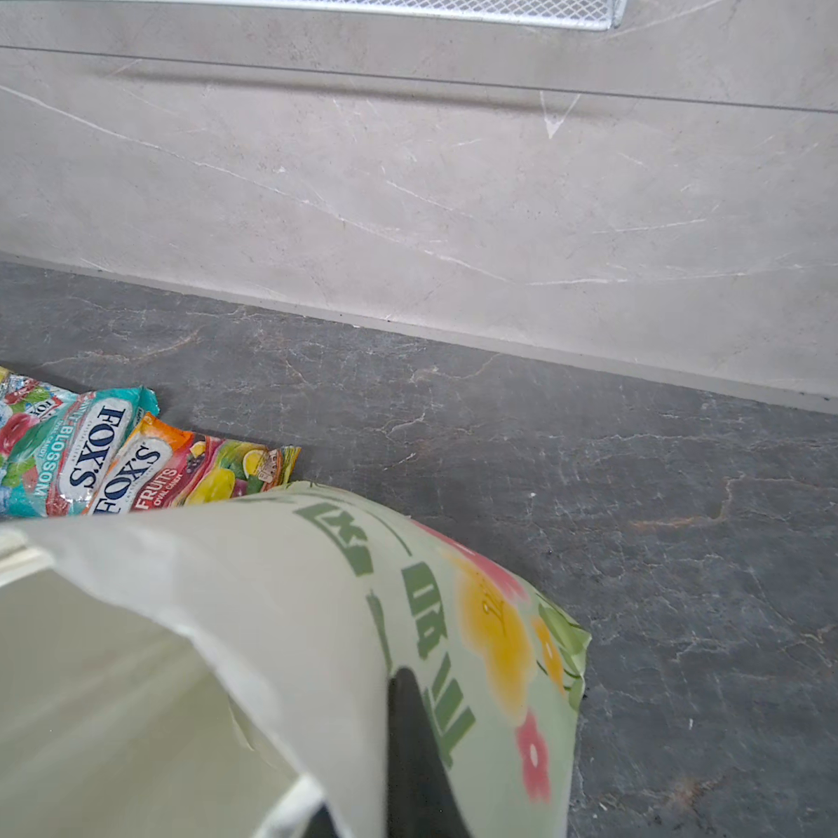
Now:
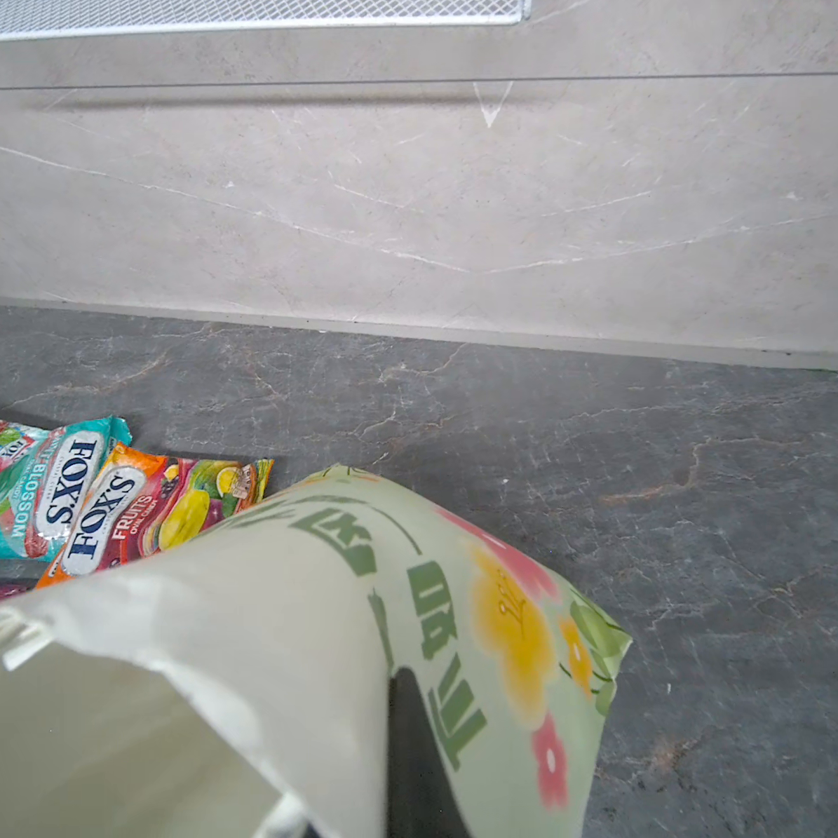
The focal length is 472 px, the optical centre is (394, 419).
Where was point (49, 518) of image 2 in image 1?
[72, 481]
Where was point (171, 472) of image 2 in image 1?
[197, 448]
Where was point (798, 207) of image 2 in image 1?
out of view
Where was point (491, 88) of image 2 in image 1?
[557, 98]
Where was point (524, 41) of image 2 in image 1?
[596, 54]
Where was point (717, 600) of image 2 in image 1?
[744, 639]
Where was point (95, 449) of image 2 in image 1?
[123, 417]
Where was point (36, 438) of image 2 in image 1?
[65, 400]
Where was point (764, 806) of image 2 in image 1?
out of view
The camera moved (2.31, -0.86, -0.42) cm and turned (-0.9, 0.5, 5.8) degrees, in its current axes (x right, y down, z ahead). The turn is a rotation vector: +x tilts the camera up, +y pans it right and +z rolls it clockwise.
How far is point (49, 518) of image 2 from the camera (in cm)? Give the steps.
Match in image 1: (72, 481)
Lens distortion: small
Without the rotation = (72, 481) rotated by (0.9, -0.5, -5.8) degrees = (74, 506)
Shift in x = 74 - 49 = 25 px
Pixels from centre = 74 - 394 = -320 px
Depth = (focal length × move right - pixels from centre × move ahead) / shift = (472 × 2.31 - (-320) × (-0.42)) / 25 = (1090.32 - 134.4) / 25 = 955.92 / 25 = 38.2 cm
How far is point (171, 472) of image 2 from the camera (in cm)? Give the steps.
Match in image 1: (197, 448)
Lens distortion: small
Without the rotation = (197, 448) rotated by (0.9, -0.5, -5.8) degrees = (196, 461)
Shift in x = 196 - 171 = 25 px
Pixels from centre = 196 - 394 = -198 px
Depth = (focal length × move right - pixels from centre × move ahead) / shift = (472 × 2.31 - (-198) × (-0.42)) / 25 = (1090.32 - 83.16) / 25 = 1007.16 / 25 = 40.3 cm
